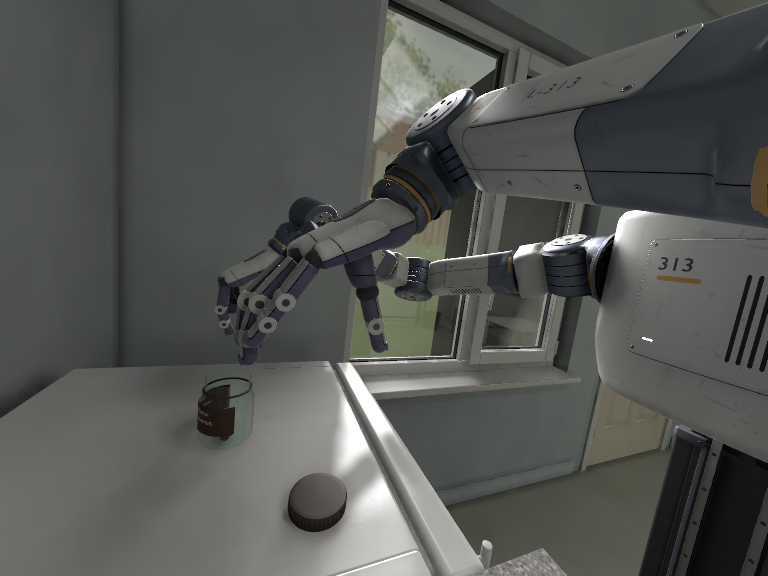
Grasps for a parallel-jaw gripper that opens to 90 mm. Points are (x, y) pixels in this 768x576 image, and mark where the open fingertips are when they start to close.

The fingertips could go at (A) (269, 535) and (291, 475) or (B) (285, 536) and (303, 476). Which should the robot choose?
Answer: B

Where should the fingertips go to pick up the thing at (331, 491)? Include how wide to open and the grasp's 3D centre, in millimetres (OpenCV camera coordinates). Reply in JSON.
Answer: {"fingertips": [[279, 503], [354, 502]], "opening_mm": 87, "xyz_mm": [-78, 253, 340]}

